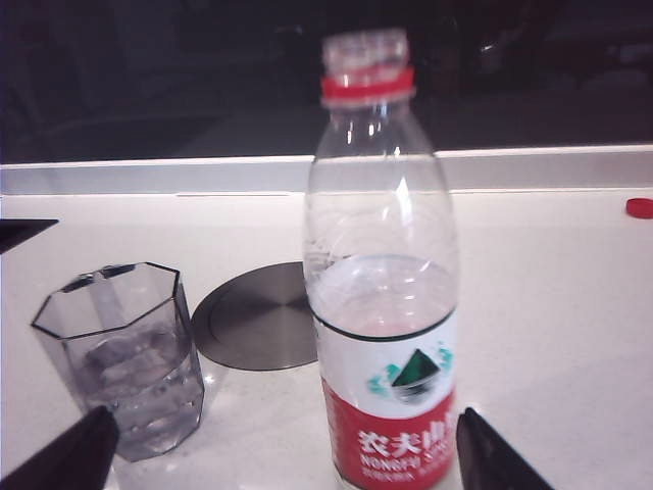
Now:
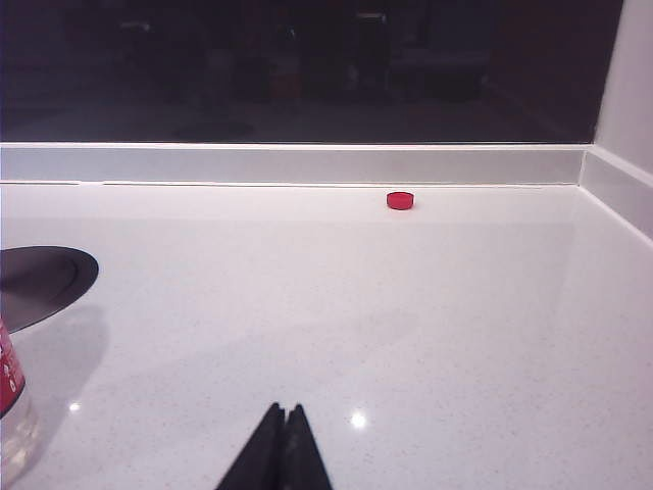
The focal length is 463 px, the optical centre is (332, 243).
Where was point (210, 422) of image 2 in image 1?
[588, 461]
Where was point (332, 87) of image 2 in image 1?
[541, 93]
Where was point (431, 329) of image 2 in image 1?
out of view
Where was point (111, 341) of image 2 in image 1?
hidden
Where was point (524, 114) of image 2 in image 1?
out of view
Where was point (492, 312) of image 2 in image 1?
out of view
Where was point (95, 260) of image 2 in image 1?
hidden
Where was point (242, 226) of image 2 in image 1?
[471, 242]
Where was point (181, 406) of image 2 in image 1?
[547, 443]
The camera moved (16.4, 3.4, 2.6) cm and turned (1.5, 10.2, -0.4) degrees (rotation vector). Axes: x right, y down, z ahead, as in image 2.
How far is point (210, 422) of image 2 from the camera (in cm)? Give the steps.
In image 1: (588, 461)
Lens distortion: small
Without the rotation = (588, 461) rotated by (-1.5, -10.2, 0.4) degrees = (490, 460)
Shift in x = 490 - 210 = 280 px
Pixels from centre = 490 - 332 = 158 px
Depth = (focal length · move right - pixels from centre · move ahead) / shift = (463 · 16.4 - 158 · 2.6) / 280 = (7593.2 - 410.8) / 280 = 7182.4 / 280 = 25.7 cm
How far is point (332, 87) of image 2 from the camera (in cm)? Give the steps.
In image 1: (541, 93)
Lens distortion: small
Without the rotation = (541, 93) rotated by (-1.5, -10.2, 0.4) degrees = (448, 116)
Shift in x = 448 - 332 = 116 px
Pixels from centre = 448 - 332 = 116 px
Depth = (focal length · move right - pixels from centre · move ahead) / shift = (463 · 16.4 - 116 · 2.6) / 116 = (7593.2 - 301.6) / 116 = 7291.6 / 116 = 62.9 cm
